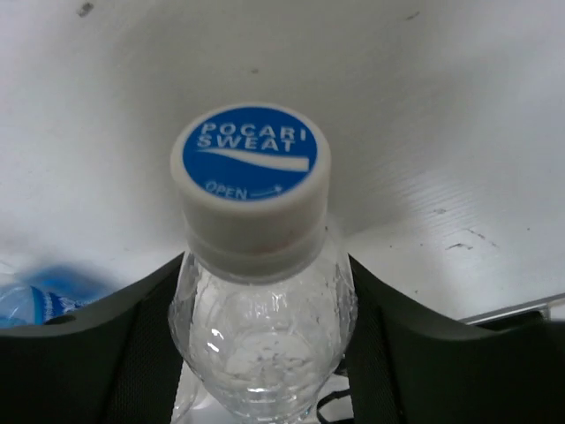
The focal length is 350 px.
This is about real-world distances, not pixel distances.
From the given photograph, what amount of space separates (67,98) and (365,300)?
0.311 ft

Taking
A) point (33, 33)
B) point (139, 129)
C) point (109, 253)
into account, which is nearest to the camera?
point (33, 33)

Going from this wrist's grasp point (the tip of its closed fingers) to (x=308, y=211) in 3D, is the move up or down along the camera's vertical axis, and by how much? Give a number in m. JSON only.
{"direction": "up", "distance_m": 0.018}

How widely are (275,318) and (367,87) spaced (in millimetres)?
74

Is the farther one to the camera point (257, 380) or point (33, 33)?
point (257, 380)

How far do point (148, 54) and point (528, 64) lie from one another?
100mm

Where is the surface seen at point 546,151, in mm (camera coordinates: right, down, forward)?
(95, -24, 123)

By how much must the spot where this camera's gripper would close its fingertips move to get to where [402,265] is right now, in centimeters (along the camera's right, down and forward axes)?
(7.1, 0.9, 3.8)

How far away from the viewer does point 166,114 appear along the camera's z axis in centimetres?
9.5

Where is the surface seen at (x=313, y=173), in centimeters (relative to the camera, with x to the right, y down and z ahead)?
(0.7, -1.0, 8.1)

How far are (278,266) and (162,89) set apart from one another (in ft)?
0.18

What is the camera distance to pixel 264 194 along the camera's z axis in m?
0.08

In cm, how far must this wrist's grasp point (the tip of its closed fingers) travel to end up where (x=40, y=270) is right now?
10.3

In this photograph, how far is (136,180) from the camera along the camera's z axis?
0.11m

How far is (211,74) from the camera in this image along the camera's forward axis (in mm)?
87

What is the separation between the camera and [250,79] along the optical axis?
0.09 metres

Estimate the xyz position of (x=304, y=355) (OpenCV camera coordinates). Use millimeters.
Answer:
(7, 45, 113)

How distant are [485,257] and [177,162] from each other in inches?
7.01

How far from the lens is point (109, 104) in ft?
0.30

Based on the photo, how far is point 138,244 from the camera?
14.4 cm

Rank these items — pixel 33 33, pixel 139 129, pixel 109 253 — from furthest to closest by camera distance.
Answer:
pixel 109 253, pixel 139 129, pixel 33 33

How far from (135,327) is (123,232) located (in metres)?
0.06

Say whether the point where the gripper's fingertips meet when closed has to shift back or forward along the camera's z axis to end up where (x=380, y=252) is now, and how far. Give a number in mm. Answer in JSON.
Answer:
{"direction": "forward", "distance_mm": 23}

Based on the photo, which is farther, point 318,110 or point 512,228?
point 512,228

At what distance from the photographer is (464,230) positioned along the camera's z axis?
0.16 metres

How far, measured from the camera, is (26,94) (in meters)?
0.09
